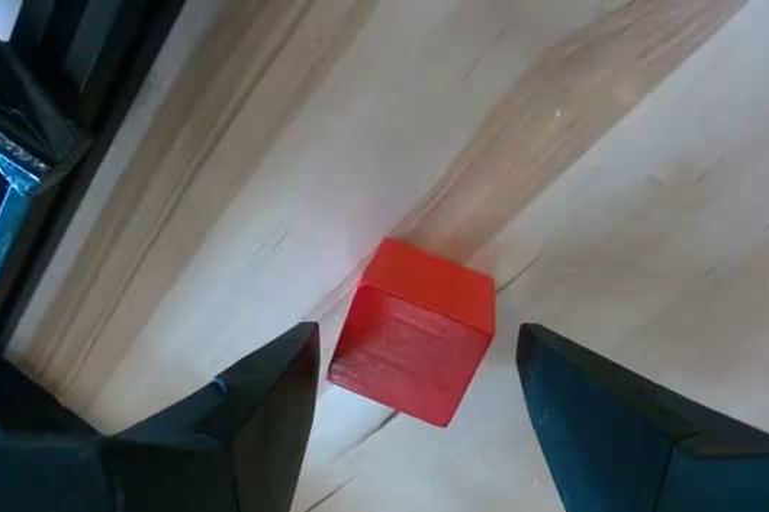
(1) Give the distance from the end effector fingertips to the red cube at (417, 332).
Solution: 1.1 centimetres
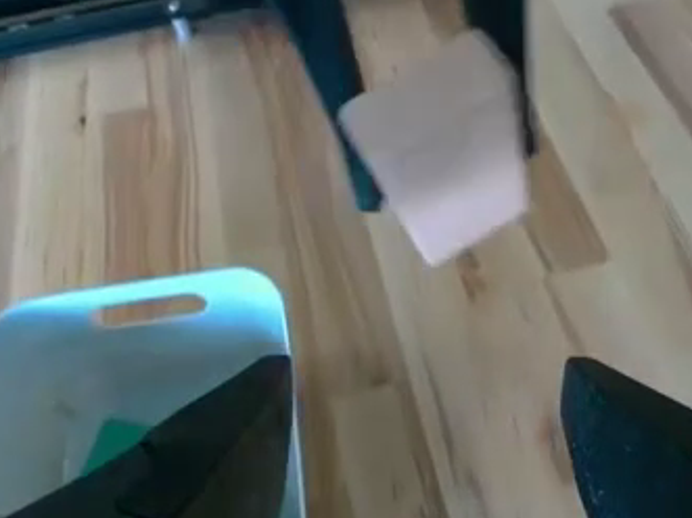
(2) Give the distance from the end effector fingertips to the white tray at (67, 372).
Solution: 30.1 centimetres
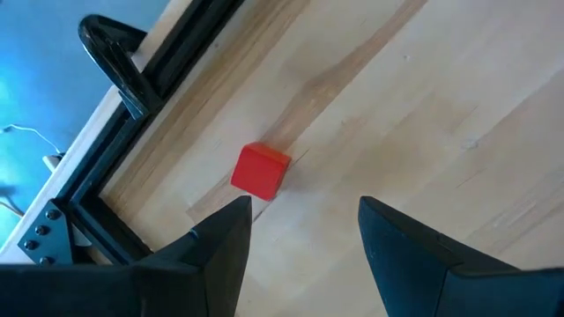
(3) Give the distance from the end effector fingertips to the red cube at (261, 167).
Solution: 8.5 centimetres
